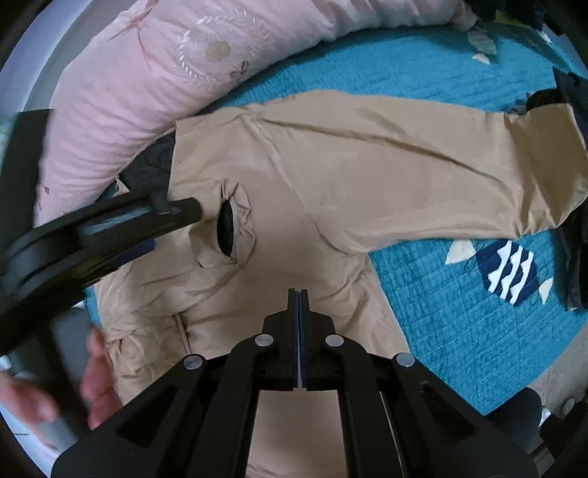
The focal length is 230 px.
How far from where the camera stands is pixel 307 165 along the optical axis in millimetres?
212

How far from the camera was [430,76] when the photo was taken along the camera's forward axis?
0.645 feet

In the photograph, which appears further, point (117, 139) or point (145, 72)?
point (117, 139)

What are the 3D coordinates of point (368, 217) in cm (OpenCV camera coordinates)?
(7.0, -2.0, 19.1)

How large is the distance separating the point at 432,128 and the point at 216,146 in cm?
25.2

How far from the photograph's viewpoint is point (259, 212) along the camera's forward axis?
22.3cm

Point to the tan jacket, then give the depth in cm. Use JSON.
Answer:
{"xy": [323, 176], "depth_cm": 20.7}

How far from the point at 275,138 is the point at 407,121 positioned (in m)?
0.145

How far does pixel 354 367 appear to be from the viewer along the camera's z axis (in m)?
0.060

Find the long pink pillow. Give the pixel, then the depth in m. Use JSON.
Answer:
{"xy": [121, 110], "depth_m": 0.197}

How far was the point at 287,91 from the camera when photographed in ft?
0.833

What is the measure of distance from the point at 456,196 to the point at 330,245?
0.133m

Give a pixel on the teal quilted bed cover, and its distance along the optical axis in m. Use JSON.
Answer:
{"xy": [441, 312], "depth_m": 0.171}

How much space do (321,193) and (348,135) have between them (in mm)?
67

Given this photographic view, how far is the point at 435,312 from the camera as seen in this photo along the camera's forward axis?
173 millimetres

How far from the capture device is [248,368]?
6.1 cm

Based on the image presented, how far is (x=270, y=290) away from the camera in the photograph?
0.724 feet

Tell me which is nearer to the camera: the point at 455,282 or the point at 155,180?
the point at 455,282

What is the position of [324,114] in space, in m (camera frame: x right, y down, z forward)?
(0.039, -0.138, 0.220)

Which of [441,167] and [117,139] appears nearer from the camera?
[441,167]
